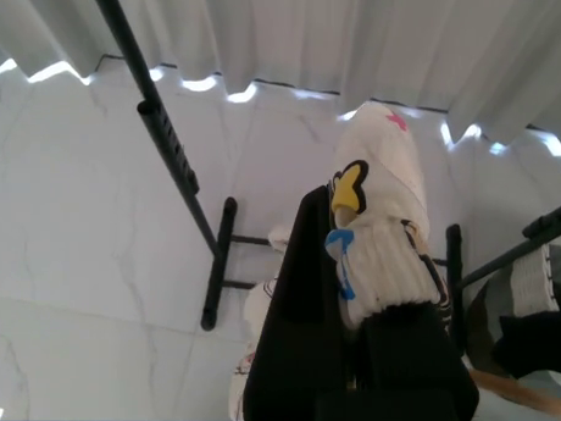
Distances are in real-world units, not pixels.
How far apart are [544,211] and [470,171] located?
10.89 inches

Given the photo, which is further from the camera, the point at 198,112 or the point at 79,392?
the point at 198,112

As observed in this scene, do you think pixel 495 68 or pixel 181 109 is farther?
pixel 181 109

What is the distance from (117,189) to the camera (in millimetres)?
1304

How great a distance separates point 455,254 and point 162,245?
904 mm

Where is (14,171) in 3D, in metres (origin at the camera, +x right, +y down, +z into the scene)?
(-0.865, -0.127, 1.326)

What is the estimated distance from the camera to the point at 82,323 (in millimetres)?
1141

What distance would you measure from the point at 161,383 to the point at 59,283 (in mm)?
426

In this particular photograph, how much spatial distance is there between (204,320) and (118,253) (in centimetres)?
34.4

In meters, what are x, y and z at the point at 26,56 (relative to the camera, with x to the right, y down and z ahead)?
(-0.893, -0.543, 1.430)

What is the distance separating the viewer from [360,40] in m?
1.162

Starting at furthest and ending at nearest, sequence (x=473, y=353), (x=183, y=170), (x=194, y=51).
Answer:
(x=194, y=51), (x=473, y=353), (x=183, y=170)

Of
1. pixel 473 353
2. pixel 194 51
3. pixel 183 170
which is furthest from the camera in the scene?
pixel 194 51

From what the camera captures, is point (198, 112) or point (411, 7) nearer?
point (411, 7)

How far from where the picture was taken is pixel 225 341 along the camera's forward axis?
1126mm

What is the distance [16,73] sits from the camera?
1.482 metres

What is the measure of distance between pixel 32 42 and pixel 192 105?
576mm

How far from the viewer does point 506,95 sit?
1203mm

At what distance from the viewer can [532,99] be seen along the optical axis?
3.825 ft

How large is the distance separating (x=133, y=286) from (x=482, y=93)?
1217 millimetres

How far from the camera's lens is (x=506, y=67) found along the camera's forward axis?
109.2cm

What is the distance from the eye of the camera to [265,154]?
1.357 meters

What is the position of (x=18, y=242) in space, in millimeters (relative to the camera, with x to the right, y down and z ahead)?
(-790, 96, 1235)
